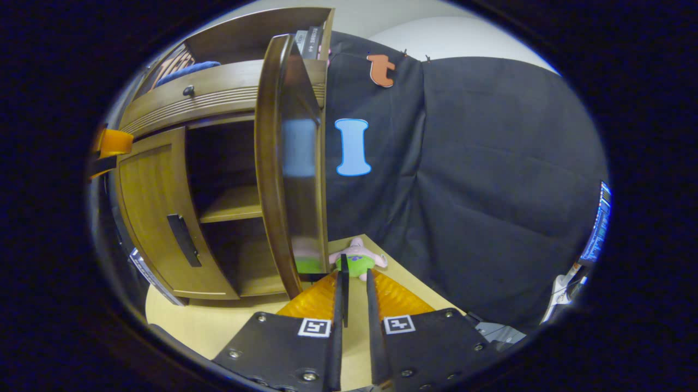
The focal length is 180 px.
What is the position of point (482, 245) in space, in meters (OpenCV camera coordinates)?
(0.655, 0.255, 0.640)

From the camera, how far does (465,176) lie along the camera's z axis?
2.305ft

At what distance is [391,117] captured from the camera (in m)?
0.779

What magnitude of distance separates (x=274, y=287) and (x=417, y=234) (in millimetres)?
909

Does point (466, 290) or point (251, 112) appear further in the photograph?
point (466, 290)

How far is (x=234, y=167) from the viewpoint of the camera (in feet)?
1.796

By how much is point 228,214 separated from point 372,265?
1.573ft

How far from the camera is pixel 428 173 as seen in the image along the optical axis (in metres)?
0.886

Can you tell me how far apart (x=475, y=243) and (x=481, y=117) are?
69.9cm

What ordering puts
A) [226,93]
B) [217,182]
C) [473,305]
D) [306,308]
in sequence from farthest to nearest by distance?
[473,305] > [217,182] > [226,93] > [306,308]

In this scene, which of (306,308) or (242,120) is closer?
(306,308)

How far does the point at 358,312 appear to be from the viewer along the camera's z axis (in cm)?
40.9

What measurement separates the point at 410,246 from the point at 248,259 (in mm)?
968

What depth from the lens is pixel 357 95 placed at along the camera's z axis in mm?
669

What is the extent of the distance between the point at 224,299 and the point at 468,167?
110.6 centimetres

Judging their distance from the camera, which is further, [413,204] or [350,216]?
[413,204]

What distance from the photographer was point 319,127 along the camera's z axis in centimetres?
30.7

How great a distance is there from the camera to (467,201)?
0.709 m

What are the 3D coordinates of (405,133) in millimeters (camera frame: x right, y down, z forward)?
(304, -403, 834)

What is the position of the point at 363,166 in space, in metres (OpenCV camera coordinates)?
(0.068, -0.173, 0.785)

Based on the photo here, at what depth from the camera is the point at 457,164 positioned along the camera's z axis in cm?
73.0

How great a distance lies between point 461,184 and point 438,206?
19.6cm

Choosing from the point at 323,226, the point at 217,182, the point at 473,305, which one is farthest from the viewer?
the point at 473,305
